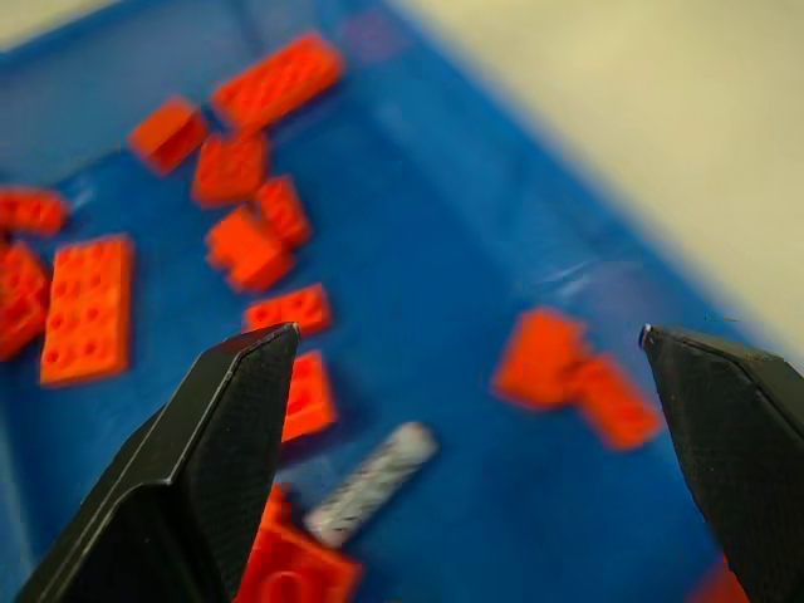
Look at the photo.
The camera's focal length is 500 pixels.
Question: Estimate the battery's real width, not how big it looks in the image. Give it in centimetres. Tell me briefly.
Answer: To grasp the battery, the gripper must open about 1.4 cm.

Question: Tell me the actual length of the battery. Give it in centimetres. Tell me briefly.
Answer: The span of the battery along its longest direction is 4.8 cm.

